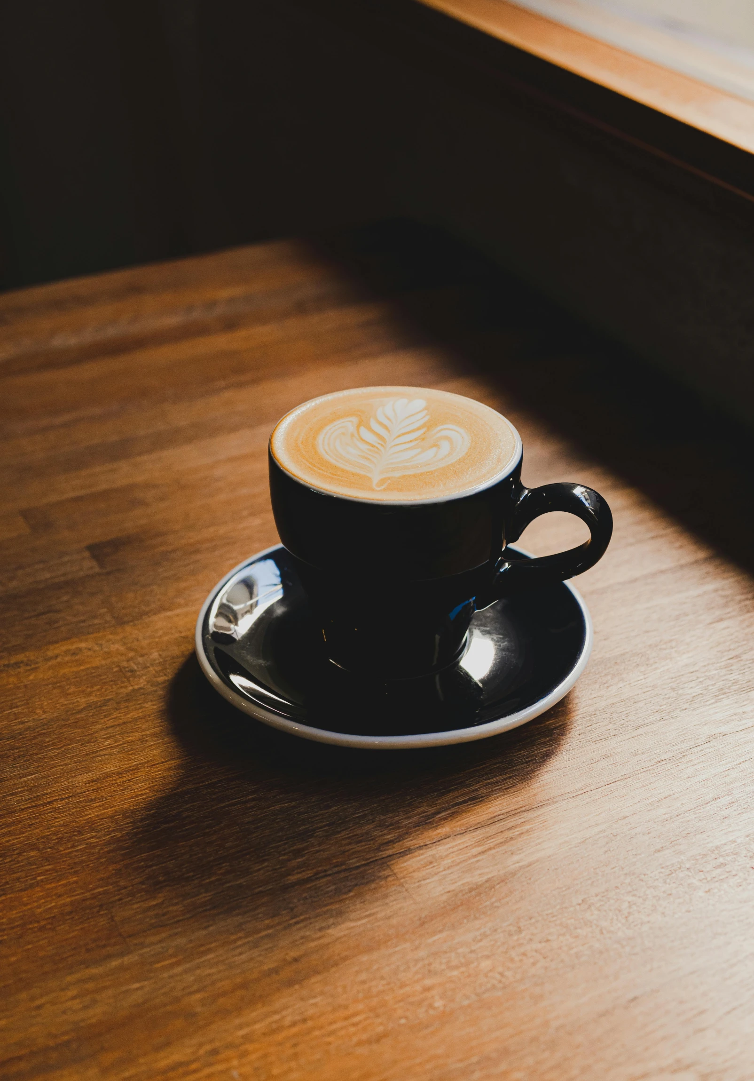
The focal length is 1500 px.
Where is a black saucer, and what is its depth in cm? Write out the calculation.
Position in the image: (394, 710)
Endpoints: (197, 655), (579, 675)
Apparent span = sqrt((579 - 197)^2 + (675 - 655)^2) = 383 px
True span: about 14.5 cm
Distance = focal length * true span / apparent span = 1500 * 14.5 / 383 = 56.8 cm
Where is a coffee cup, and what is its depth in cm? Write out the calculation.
Position in the image: (412, 522)
Endpoints: (269, 467), (584, 571)
Apparent span = sqrt((584 - 269)^2 + (571 - 467)^2) = 332 px
True span: about 12.0 cm
Distance = focal length * true span / apparent span = 1500 * 12.0 / 332 = 54.2 cm
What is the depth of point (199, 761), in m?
0.553
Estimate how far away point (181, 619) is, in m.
0.629
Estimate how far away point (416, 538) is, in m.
0.519
